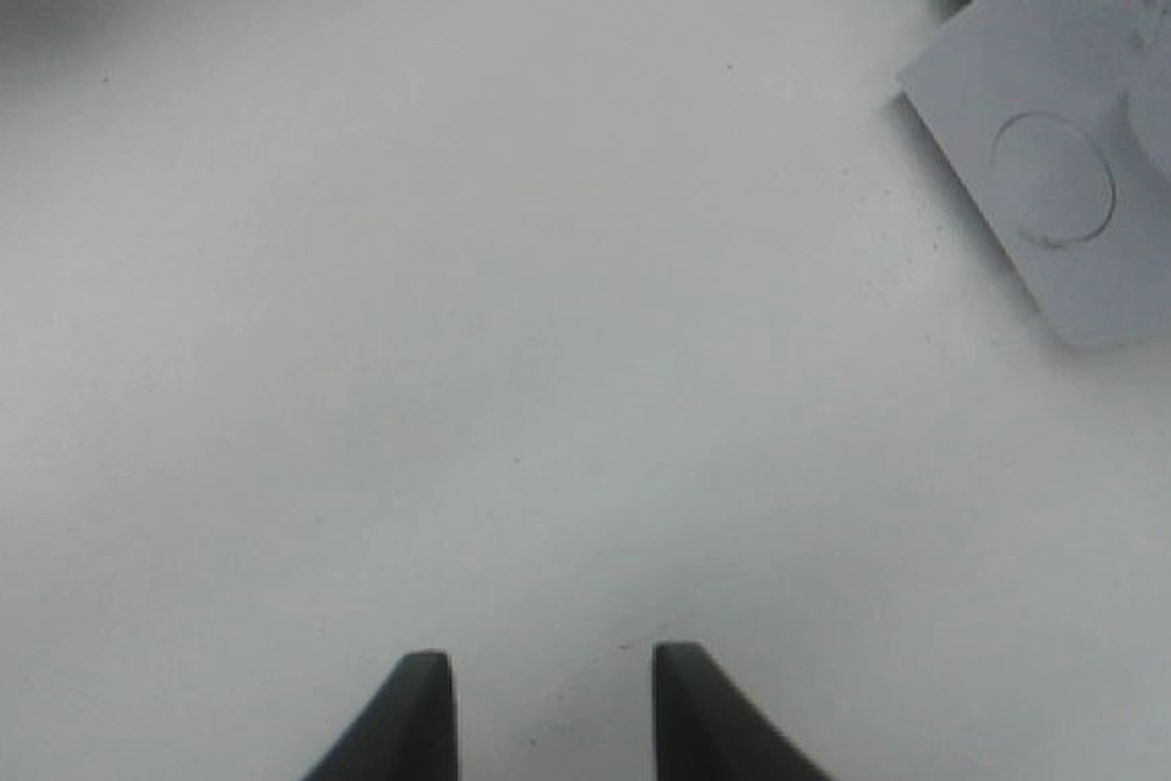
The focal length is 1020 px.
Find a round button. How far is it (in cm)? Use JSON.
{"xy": [1053, 178], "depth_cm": 24.3}
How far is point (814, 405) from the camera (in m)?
0.289
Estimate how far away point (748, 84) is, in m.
0.285
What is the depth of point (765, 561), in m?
0.283
